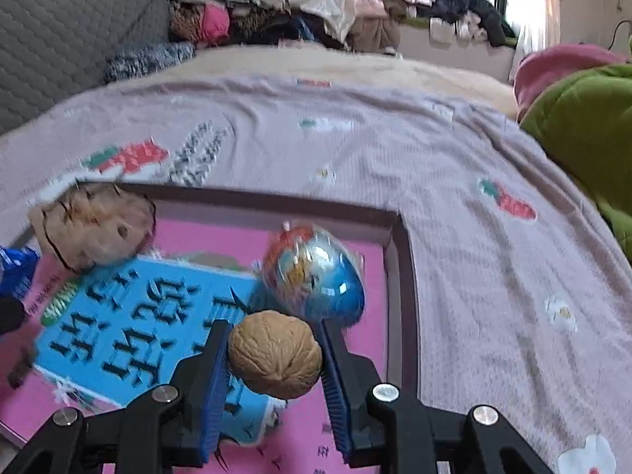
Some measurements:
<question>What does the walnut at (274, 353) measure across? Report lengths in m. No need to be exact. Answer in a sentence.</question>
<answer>The true width of the walnut at (274, 353) is 0.03 meters.</answer>
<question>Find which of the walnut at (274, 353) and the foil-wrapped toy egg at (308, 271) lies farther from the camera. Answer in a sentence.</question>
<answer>Comparing how far the walnut at (274, 353) and the foil-wrapped toy egg at (308, 271) are from the camera, the farther is the foil-wrapped toy egg.</answer>
